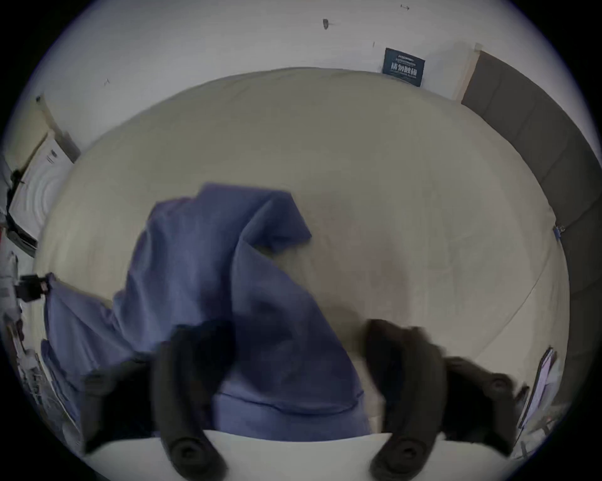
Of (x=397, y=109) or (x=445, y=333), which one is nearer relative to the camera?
(x=445, y=333)

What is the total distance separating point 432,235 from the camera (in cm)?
13.4

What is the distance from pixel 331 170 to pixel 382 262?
0.102 m

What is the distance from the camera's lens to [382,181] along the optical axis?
161 mm

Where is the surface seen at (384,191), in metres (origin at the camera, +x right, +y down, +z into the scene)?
(0.080, -0.047, 0.155)

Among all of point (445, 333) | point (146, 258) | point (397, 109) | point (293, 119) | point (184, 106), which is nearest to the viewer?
point (445, 333)

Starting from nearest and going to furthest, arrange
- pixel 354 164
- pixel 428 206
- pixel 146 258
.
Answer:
pixel 146 258
pixel 428 206
pixel 354 164

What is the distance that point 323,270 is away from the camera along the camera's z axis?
5.00 inches

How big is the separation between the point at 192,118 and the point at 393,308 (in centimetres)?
42.6

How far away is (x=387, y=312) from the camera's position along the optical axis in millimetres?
111

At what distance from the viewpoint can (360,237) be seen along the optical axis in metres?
0.136

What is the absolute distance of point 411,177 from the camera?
164mm

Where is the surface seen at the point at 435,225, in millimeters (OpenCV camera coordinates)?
(128, -14, 138)

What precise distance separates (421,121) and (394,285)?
0.309 meters

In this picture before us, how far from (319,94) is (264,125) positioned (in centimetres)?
15.7

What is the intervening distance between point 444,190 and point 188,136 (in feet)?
1.208

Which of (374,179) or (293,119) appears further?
(293,119)

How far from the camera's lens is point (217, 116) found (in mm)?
240

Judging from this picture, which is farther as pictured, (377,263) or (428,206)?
(428,206)

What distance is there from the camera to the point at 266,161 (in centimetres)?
17.6

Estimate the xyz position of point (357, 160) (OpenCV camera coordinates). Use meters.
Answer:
(0.061, -0.087, 0.174)

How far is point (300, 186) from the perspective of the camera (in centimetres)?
15.9

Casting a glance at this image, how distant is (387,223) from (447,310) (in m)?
0.093
